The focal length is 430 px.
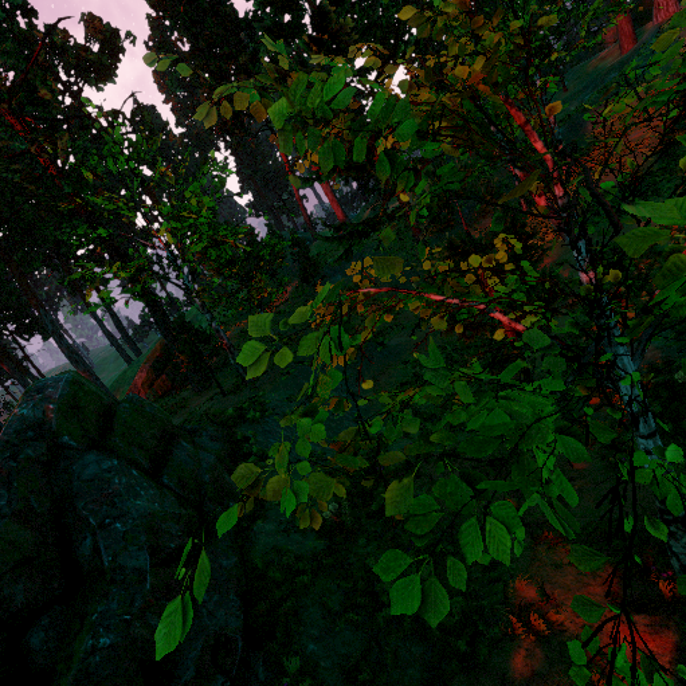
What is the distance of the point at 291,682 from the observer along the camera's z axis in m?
5.53

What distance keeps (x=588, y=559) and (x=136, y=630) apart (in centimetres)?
611

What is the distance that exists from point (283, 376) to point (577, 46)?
19.5 m

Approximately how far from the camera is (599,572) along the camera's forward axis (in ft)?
19.3

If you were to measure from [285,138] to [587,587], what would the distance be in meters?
6.97

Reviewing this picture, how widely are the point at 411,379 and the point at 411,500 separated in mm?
14797

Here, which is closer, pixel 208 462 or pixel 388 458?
pixel 388 458

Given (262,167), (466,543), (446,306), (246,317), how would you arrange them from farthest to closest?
(262,167) → (246,317) → (446,306) → (466,543)

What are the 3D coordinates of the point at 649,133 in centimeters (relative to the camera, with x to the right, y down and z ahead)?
(1388, -943, 2143)

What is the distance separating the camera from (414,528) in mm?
1806

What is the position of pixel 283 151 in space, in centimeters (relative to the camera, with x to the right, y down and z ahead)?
(-14, -44, 103)

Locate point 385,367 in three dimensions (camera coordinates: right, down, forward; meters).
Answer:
(1.78, 1.12, 18.55)

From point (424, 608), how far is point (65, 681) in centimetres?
592

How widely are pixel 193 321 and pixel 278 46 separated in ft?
133

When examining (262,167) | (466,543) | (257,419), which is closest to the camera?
(466,543)

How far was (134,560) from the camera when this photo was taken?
595 centimetres

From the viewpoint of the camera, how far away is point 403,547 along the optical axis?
709 centimetres

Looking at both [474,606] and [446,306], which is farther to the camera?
[474,606]

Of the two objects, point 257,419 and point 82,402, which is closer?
point 82,402

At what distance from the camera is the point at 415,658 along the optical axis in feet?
19.1

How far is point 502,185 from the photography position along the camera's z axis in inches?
349

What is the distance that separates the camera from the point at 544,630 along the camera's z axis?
5514 millimetres

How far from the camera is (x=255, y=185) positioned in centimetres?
6939
